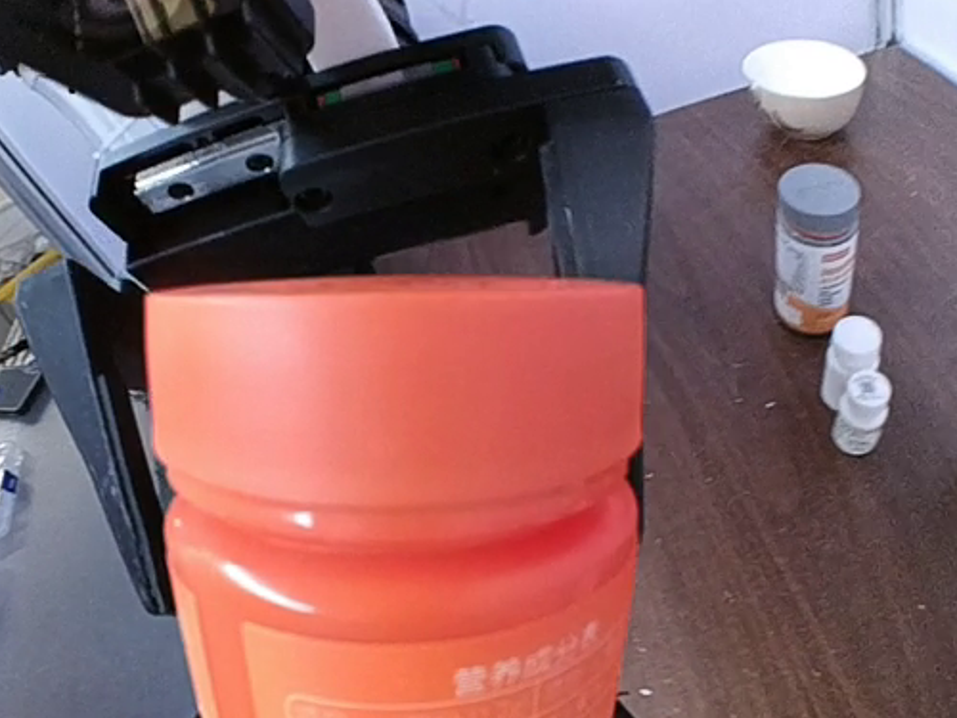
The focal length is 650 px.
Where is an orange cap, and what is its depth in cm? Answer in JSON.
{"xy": [387, 391], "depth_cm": 4.8}
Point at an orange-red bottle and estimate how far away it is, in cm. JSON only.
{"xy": [395, 454], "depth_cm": 4.9}
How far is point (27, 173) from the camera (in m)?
0.62
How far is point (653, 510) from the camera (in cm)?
36.5
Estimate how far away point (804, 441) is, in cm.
34.7
